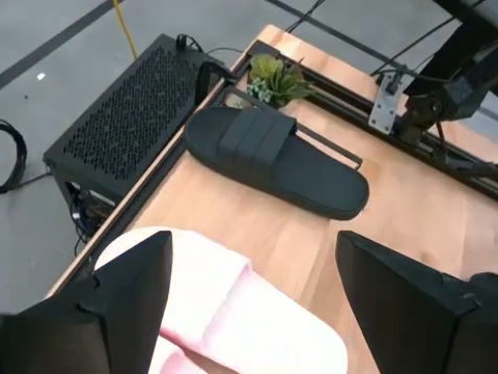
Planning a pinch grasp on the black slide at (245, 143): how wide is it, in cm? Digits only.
9.3
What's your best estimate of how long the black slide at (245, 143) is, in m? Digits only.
0.239
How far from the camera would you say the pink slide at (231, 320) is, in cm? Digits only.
30.3
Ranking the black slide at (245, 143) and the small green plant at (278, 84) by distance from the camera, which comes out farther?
small green plant
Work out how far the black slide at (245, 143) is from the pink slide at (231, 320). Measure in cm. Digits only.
18.9
